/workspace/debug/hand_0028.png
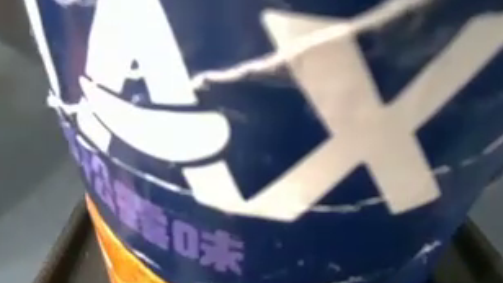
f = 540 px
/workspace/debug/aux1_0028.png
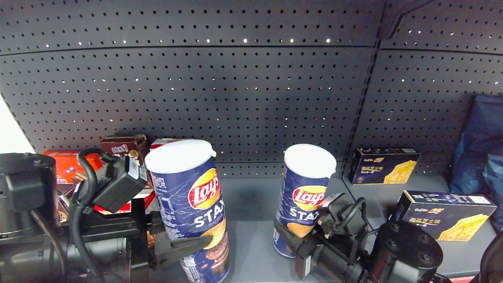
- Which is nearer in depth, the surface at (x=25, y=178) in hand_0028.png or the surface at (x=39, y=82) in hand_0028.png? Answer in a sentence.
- Weighing the surface at (x=25, y=178) in hand_0028.png against the surface at (x=39, y=82) in hand_0028.png for camera distance, the nearer is the surface at (x=25, y=178) in hand_0028.png.
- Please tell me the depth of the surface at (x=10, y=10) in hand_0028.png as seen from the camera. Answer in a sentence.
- The depth at the surface at (x=10, y=10) in hand_0028.png is 332 millimeters.
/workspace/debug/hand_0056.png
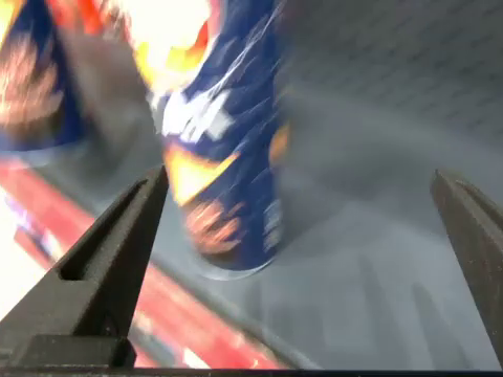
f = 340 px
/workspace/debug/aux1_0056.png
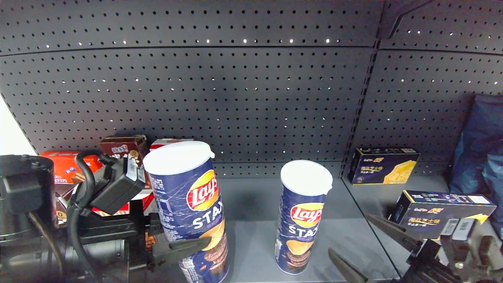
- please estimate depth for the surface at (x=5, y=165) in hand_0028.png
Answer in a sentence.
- The camera's distance to the surface at (x=5, y=165) in hand_0028.png comes out to 239 millimeters.
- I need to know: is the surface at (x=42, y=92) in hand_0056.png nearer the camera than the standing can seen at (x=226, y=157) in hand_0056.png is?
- No
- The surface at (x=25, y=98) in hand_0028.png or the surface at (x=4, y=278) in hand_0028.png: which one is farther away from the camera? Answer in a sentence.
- Between the surface at (x=25, y=98) in hand_0028.png and the surface at (x=4, y=278) in hand_0028.png, the greater distance from the camera belongs to the surface at (x=25, y=98) in hand_0028.png.
